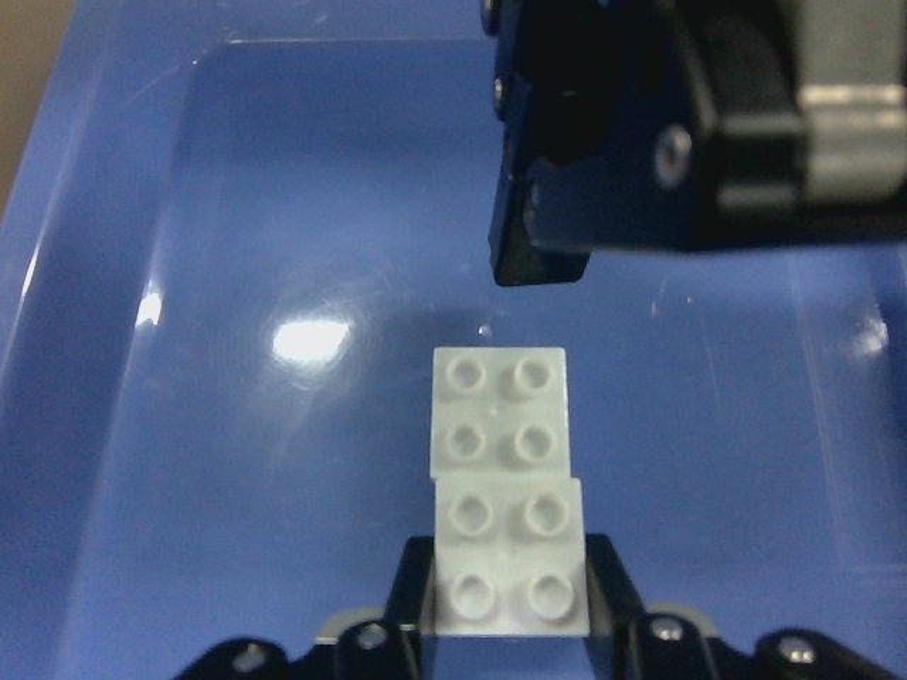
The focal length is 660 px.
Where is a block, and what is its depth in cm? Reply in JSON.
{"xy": [499, 400], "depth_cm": 15.3}
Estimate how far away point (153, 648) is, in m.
0.158
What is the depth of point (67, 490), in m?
0.167
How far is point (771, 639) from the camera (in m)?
0.107
